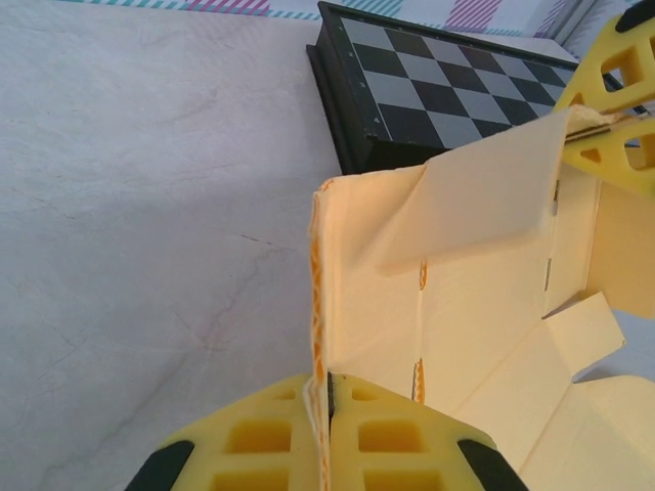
Operator: If this photo were printed across a two-page spread, which page would the checkered board at (440, 86) be on, left or right?
[A] left
[B] right
Robot: [B] right
Operator: Which way should the checkered board at (440, 86) slide to reach the farther side edge of the photo, left or right?
[A] right
[B] left
Robot: [B] left
